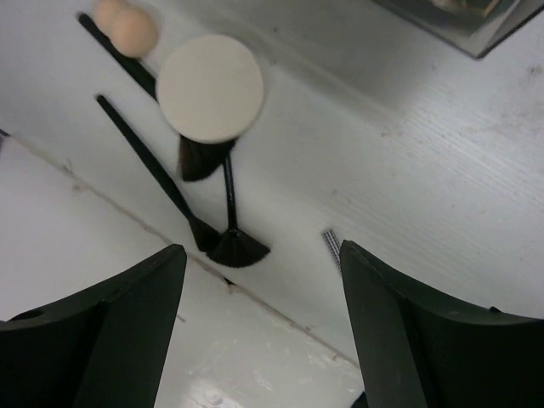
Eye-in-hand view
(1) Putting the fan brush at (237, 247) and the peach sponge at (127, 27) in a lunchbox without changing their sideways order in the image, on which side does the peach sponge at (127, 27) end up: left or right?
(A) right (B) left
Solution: (B) left
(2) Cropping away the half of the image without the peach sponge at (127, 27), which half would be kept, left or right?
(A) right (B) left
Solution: (B) left
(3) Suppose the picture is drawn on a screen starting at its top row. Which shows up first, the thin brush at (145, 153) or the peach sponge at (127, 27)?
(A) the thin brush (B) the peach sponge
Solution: (B) the peach sponge
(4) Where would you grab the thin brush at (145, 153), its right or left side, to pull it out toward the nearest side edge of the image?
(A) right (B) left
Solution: (B) left
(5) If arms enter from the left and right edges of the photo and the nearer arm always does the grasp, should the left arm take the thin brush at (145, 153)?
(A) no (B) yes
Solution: (B) yes
